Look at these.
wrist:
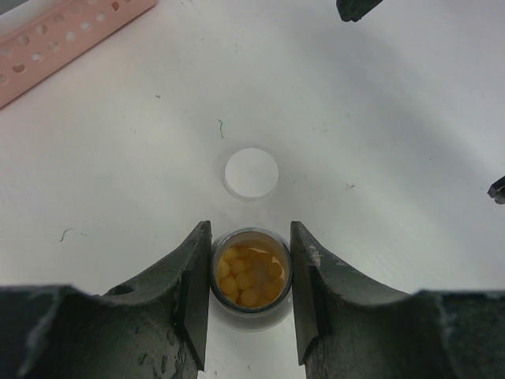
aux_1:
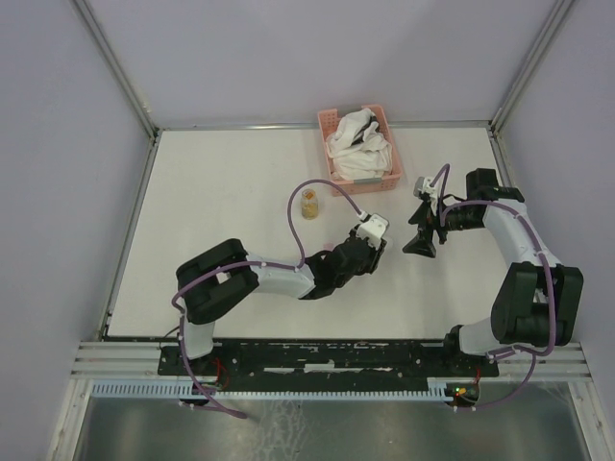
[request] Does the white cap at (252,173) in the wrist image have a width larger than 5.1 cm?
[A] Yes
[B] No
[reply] [B]
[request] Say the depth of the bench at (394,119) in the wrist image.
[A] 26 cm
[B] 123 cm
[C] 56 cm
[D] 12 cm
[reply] [A]
